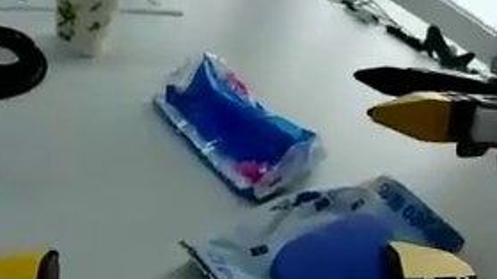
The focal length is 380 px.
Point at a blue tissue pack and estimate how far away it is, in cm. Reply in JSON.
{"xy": [261, 153], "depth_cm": 28.8}
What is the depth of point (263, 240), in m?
0.230
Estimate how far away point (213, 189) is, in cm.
26.4
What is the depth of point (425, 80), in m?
0.274
